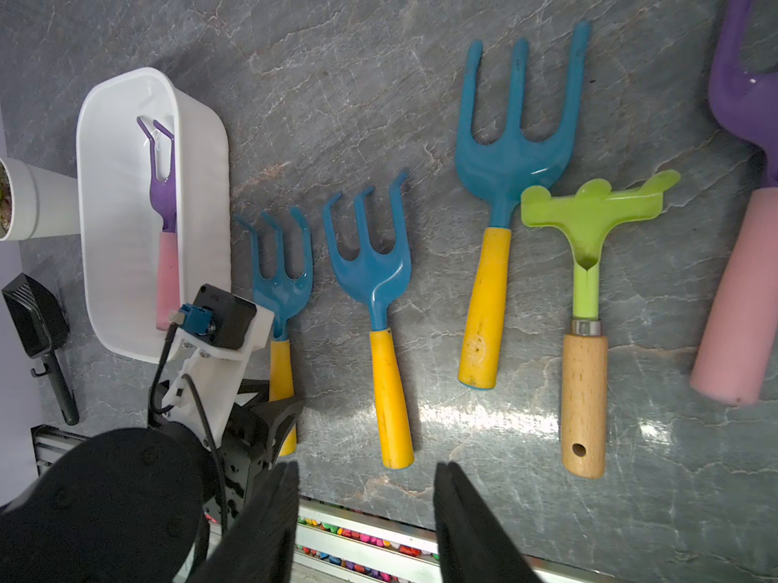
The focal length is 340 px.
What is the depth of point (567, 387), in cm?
20.6
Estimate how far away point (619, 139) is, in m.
0.20
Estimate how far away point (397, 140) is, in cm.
26.2
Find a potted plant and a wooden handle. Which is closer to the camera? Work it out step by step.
Potted plant: pixel (24, 199), depth ≈ 37.5 cm
Wooden handle: pixel (586, 349), depth ≈ 20.0 cm
Comparison: 20.0 < 37.5
Answer: wooden handle
